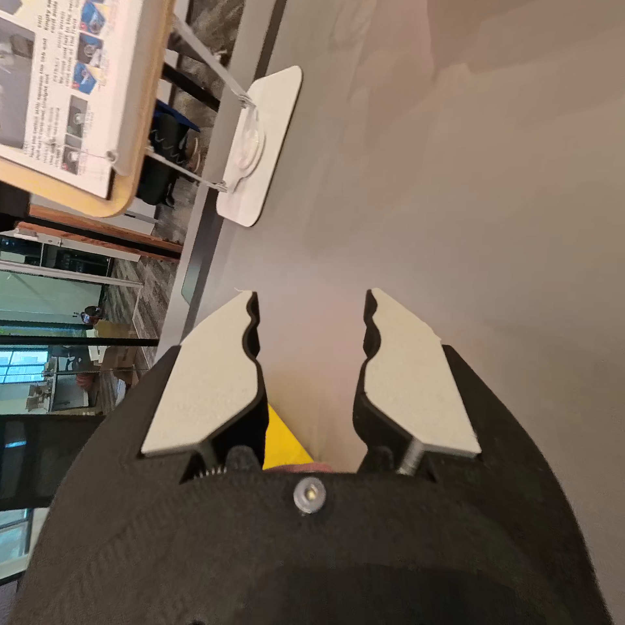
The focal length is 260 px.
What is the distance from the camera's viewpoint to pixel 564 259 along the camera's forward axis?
152mm

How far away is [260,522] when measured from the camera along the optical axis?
0.045 meters

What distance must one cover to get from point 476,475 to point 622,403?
0.143 metres

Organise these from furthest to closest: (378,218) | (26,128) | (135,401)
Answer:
1. (26,128)
2. (378,218)
3. (135,401)

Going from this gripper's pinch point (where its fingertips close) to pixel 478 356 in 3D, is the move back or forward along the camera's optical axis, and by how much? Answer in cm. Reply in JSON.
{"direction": "forward", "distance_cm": 3.5}

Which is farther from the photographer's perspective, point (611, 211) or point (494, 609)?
point (611, 211)

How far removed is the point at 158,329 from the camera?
304.6 centimetres

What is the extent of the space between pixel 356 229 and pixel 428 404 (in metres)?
0.222

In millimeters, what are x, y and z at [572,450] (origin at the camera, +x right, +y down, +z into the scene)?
(141, 75, 142)

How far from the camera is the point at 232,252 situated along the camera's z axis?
1.472 feet

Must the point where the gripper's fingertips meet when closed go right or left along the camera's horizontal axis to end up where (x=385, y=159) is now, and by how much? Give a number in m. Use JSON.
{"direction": "right", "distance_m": 0.068}

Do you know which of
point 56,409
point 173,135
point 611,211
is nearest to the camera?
point 611,211

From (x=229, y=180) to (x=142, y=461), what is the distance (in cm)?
50.9

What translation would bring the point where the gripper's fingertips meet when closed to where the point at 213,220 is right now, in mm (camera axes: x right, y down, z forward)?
(-196, -172, 377)

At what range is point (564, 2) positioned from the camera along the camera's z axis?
0.163 metres

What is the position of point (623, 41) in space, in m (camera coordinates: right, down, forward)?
(0.171, -0.149, 0.144)

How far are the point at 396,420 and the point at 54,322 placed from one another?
6935mm

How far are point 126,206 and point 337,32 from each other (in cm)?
33.2

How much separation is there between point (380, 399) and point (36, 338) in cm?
195.4

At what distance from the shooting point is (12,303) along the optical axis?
4.488 meters

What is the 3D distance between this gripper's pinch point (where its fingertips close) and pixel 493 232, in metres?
0.135

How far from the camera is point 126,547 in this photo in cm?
4.3

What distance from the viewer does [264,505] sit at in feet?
0.156

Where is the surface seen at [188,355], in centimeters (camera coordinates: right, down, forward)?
(-4.0, 1.4, 8.6)

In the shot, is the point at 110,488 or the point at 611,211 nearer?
the point at 110,488

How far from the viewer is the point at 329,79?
31.4 cm

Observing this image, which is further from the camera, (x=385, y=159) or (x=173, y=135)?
(x=173, y=135)
